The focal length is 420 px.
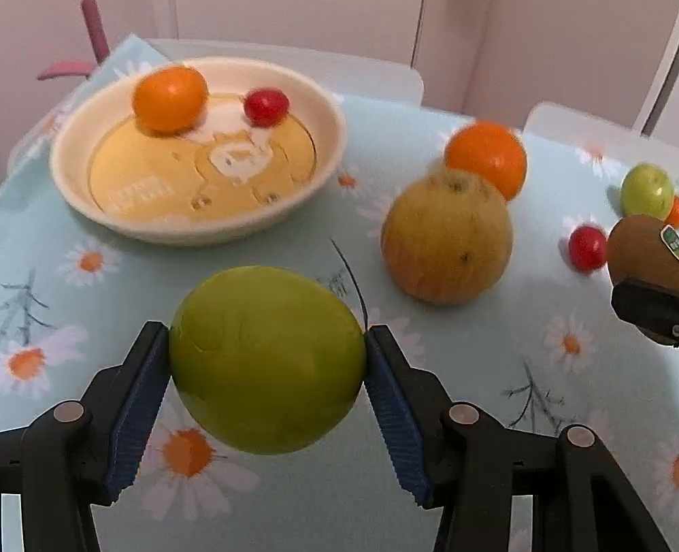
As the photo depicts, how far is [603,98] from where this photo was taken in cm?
45.9

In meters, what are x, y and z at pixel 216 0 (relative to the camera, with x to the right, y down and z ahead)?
(-0.339, -0.810, 1.002)

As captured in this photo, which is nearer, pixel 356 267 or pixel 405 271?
pixel 405 271

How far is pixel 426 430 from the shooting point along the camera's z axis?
8.0 cm

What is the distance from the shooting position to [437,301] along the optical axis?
216 millimetres

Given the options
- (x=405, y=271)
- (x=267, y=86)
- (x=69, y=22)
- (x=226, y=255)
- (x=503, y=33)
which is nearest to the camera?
(x=405, y=271)

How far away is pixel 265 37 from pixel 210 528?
1270 mm

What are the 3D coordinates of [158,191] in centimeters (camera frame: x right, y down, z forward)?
(-11.5, -5.3, 24.5)

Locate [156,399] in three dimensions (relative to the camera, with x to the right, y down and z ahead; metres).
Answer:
(-0.045, 0.032, 0.095)

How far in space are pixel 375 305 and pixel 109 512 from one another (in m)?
0.17

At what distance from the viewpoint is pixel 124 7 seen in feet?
2.82

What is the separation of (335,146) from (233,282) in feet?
0.56

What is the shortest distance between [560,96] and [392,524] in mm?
687

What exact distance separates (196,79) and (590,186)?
0.34m

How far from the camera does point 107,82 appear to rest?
27.2 centimetres

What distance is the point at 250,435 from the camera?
95mm

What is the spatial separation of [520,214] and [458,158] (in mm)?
69

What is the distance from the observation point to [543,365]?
0.21 meters

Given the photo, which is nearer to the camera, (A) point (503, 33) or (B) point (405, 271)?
(B) point (405, 271)

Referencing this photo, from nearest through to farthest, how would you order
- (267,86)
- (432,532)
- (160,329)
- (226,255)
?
(160,329) → (432,532) → (226,255) → (267,86)

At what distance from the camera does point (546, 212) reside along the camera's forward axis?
29.2cm

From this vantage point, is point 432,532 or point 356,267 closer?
point 432,532

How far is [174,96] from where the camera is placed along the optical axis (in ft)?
0.84
